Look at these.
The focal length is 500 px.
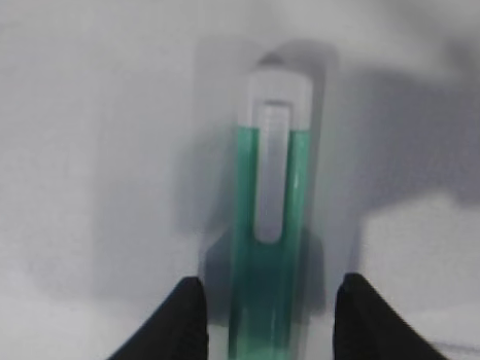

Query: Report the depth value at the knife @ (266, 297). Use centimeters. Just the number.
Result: 11.4
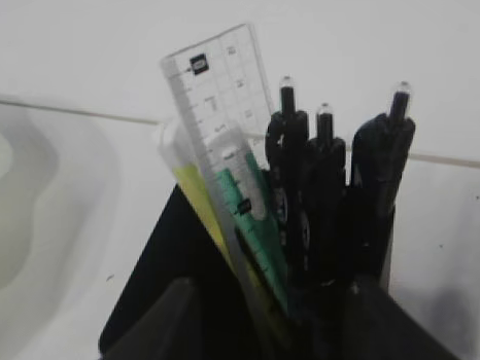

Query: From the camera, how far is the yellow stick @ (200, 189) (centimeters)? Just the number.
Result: 16.4
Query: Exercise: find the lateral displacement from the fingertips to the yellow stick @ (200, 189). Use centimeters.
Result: left by 2.1
